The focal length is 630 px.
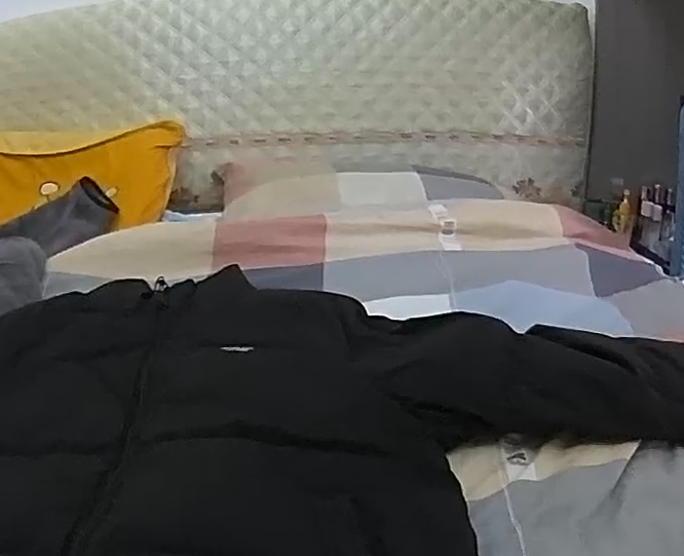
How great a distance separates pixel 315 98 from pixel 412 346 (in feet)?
2.86

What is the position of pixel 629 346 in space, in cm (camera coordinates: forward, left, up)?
(66.1, -32.6, -6.2)

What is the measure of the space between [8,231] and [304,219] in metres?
0.56

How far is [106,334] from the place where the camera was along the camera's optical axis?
689 millimetres

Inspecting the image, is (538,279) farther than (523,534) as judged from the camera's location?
Yes

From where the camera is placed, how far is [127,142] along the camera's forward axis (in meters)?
1.26

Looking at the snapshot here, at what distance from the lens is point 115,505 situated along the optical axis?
0.41m

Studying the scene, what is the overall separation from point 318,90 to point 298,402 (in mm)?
966

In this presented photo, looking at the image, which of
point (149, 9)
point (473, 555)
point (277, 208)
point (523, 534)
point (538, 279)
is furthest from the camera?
point (149, 9)

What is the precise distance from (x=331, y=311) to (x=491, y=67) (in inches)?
36.29

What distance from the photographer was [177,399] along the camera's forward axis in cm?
57.1

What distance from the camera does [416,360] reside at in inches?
24.77

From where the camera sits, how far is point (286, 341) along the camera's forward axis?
26.80 inches

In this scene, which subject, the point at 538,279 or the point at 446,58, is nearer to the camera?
the point at 538,279

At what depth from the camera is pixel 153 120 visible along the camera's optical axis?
4.441 ft

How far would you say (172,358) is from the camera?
25.50 inches

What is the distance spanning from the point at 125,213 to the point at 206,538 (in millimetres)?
913

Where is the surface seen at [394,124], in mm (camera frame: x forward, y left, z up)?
(1412, -126, 350)

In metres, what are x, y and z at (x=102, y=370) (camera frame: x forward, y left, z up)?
(0.631, 0.253, -0.094)

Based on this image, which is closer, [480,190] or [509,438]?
[509,438]

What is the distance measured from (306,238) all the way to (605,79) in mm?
931

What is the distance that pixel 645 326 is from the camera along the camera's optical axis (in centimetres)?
82.5

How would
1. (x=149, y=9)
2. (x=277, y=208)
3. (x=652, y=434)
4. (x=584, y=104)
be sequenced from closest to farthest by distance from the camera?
(x=652, y=434)
(x=277, y=208)
(x=149, y=9)
(x=584, y=104)
